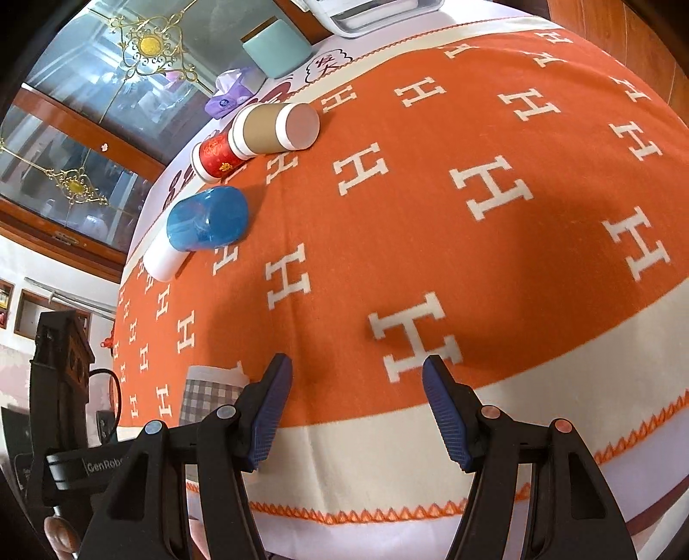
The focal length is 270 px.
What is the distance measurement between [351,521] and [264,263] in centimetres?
22.6

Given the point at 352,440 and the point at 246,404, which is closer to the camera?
the point at 246,404

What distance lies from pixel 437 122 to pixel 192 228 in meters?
0.264

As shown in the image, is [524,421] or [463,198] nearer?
[524,421]

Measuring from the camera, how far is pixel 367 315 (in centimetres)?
17.2

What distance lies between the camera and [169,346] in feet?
0.951

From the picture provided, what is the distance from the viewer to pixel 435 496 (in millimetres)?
119

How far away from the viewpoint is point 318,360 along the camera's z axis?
0.179 m

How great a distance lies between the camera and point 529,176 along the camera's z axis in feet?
0.461

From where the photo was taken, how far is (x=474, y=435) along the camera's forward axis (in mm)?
66

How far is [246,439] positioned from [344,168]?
0.220 meters

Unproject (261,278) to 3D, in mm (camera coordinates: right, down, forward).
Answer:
(-86, -16, 228)

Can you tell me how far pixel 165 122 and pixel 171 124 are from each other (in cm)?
2.3

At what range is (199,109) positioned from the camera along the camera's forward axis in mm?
524

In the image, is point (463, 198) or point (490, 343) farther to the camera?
point (463, 198)

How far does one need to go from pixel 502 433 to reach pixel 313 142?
0.297 m

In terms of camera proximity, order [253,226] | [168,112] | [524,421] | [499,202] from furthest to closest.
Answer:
[168,112]
[253,226]
[499,202]
[524,421]

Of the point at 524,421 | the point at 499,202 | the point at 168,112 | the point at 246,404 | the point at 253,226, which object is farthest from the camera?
the point at 168,112

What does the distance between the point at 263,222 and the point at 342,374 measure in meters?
0.172

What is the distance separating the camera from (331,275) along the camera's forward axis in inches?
7.58

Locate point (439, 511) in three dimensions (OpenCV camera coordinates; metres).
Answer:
(0.051, 0.130, 0.114)

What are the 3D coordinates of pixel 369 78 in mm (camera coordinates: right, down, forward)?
(17, -277, 252)

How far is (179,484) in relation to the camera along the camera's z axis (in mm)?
53
